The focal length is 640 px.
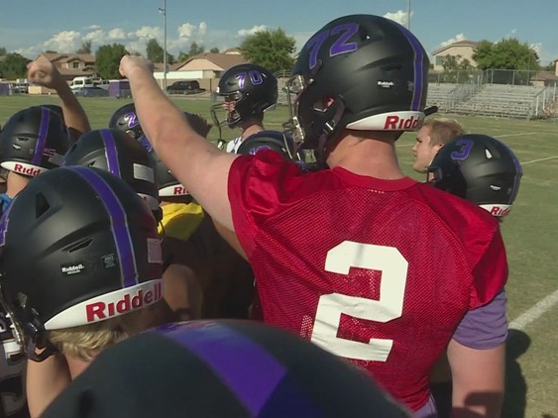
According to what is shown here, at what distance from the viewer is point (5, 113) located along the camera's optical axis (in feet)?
115

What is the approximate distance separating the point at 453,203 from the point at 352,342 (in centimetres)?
54

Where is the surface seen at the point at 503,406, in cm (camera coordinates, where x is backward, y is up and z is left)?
(-518, -162, -184)

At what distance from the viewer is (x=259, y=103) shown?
23.1 feet

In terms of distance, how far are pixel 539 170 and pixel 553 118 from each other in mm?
28754

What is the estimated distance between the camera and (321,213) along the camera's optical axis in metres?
1.99

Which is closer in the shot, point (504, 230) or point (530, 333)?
point (530, 333)

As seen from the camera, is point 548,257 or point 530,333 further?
point 548,257

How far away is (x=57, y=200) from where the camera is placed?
7.30 feet

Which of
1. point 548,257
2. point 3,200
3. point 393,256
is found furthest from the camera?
point 548,257

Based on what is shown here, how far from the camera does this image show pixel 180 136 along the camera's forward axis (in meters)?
2.18

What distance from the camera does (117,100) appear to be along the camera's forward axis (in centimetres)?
5752

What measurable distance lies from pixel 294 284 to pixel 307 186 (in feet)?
1.05

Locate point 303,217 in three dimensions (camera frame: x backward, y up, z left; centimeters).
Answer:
(-200, -3, -8)

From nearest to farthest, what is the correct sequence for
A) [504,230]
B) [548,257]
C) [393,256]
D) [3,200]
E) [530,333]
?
[393,256] → [3,200] → [530,333] → [548,257] → [504,230]

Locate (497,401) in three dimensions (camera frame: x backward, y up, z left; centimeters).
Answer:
(-209, -64, -72)

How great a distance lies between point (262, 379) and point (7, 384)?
7.81 feet

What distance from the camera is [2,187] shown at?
229 inches

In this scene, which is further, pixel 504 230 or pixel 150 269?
pixel 504 230

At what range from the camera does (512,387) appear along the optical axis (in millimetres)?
5485

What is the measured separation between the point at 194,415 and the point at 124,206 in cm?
147

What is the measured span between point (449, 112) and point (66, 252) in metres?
49.6

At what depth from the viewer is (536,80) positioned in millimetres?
57477
